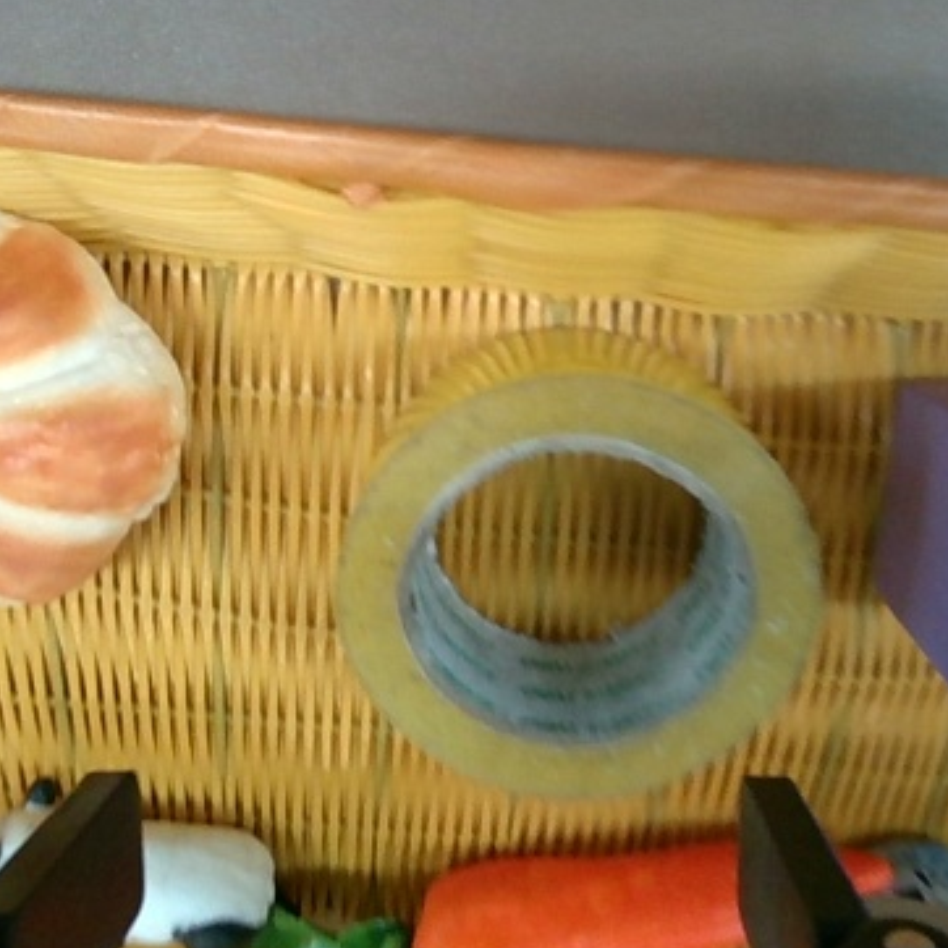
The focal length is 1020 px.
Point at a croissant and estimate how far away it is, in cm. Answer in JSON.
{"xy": [9, 412], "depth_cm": 22.3}
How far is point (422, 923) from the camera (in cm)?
29.8
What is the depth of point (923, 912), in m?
0.282
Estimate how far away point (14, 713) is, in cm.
30.3
